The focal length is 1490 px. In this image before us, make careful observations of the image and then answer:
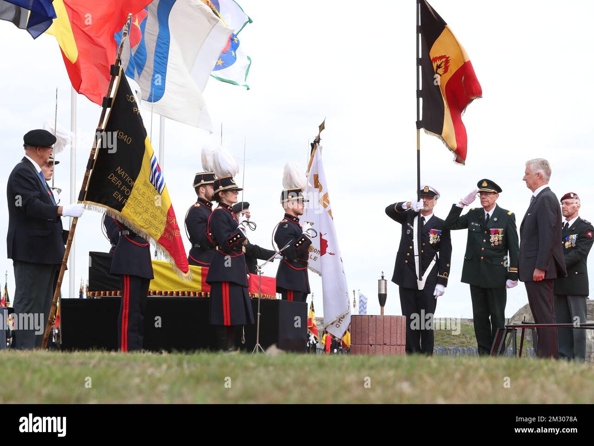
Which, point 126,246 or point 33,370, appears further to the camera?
point 126,246

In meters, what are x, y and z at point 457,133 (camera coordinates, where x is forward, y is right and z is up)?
(22.25, 2.40, 1.34)

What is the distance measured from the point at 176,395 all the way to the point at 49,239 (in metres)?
8.39

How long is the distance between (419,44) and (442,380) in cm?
1366

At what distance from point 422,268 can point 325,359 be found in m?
10.4

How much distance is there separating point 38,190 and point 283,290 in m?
5.20

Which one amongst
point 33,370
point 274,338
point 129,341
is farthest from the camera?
point 274,338

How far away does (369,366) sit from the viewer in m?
9.38

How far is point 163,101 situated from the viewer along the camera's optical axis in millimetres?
22533

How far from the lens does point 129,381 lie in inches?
317

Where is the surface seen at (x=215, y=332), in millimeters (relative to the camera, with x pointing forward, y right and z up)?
(18360, -1005, -1352)

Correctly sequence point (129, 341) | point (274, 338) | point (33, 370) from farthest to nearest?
point (274, 338), point (129, 341), point (33, 370)

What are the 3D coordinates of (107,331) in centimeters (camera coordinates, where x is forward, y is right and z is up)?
(1841, -234, -134)

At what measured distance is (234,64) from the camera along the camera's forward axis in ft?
107

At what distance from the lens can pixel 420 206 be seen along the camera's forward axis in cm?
1994

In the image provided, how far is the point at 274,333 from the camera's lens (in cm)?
1838

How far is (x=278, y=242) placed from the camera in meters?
19.2

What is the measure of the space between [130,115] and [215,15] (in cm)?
845

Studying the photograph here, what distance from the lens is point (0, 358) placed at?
10845 millimetres

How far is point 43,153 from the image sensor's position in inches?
624

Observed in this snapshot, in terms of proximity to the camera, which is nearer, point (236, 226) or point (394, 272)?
point (236, 226)

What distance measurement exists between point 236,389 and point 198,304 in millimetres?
11122
